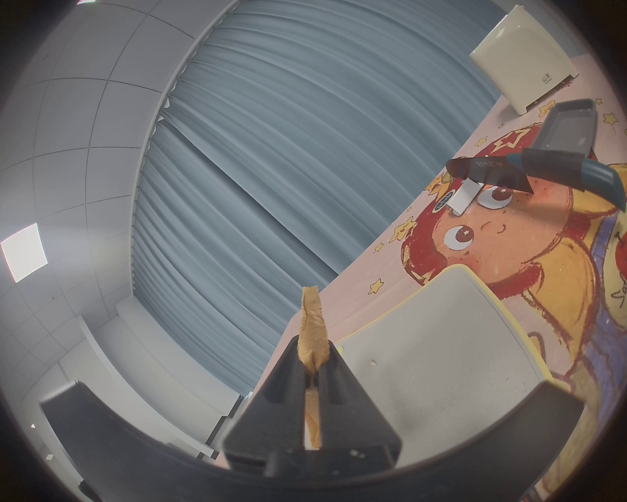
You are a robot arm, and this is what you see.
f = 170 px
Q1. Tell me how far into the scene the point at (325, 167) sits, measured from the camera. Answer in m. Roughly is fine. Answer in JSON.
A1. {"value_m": 0.91}

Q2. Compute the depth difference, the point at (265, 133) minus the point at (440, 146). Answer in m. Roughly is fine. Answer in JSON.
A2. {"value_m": 0.19}

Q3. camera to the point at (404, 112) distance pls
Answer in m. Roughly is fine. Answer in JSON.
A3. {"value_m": 0.71}

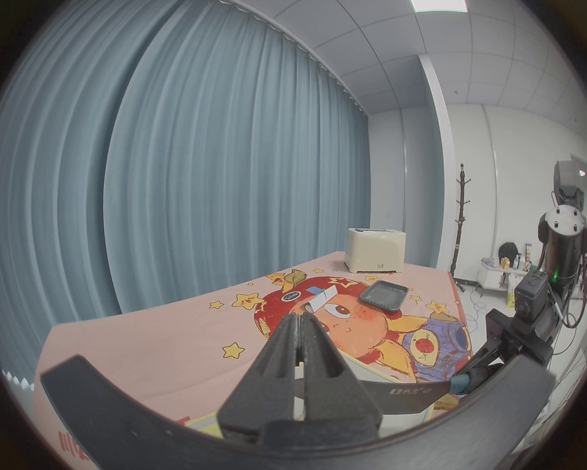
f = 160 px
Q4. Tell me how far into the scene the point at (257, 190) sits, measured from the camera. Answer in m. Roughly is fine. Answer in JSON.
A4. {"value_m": 1.08}

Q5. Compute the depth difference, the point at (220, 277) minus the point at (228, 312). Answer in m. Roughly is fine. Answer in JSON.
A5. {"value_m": 0.60}

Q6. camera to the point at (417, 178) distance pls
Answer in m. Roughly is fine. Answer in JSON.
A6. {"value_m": 2.12}

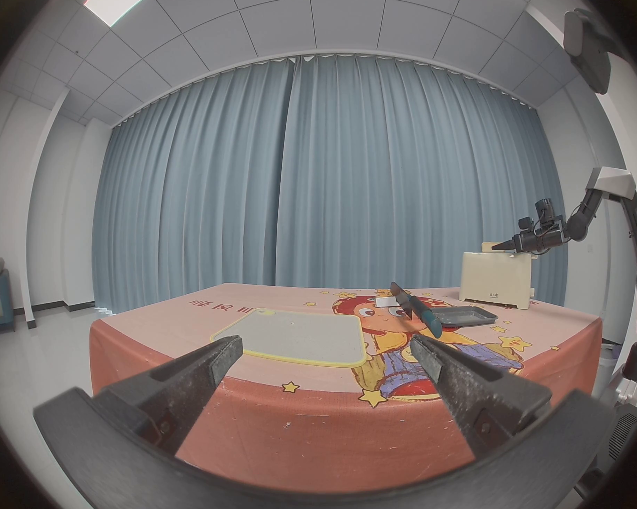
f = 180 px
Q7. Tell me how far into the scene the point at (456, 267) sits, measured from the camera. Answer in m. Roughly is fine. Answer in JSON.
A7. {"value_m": 1.16}

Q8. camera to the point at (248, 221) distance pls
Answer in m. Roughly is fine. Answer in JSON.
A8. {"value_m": 1.27}

